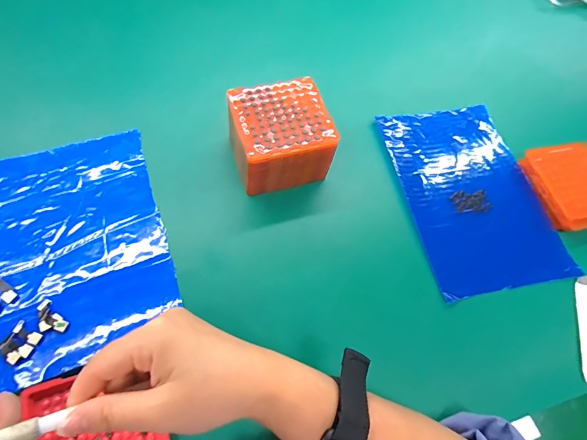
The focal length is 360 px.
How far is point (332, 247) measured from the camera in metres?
0.36

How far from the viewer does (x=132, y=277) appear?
321mm

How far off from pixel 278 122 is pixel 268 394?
0.754ft

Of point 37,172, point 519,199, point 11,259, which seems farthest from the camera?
point 519,199

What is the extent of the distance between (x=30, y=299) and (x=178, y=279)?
0.13 metres

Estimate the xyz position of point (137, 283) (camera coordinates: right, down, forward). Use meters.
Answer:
(-0.141, 0.057, 0.320)

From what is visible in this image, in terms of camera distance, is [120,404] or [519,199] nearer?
[120,404]

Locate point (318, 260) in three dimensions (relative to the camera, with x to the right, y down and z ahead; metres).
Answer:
(0.024, 0.039, 0.353)

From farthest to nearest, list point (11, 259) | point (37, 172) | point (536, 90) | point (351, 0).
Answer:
point (351, 0) → point (536, 90) → point (37, 172) → point (11, 259)

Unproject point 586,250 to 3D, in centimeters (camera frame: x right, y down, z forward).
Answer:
(31.1, 3.2, 39.4)

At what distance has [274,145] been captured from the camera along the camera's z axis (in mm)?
324

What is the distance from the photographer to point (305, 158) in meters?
0.34

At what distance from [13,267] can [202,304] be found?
0.17m

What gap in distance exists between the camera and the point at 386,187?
391 mm

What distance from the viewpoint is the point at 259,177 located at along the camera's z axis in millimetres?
347

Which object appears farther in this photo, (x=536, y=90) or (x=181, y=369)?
(x=536, y=90)

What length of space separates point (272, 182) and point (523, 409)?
29.7cm

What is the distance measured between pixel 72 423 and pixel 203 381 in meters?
0.07

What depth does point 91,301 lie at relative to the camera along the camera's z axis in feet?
1.02

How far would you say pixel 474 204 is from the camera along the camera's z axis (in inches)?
15.51

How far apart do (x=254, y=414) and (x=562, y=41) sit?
25.59 inches

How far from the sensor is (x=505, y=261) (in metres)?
0.37

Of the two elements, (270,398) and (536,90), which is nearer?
(270,398)
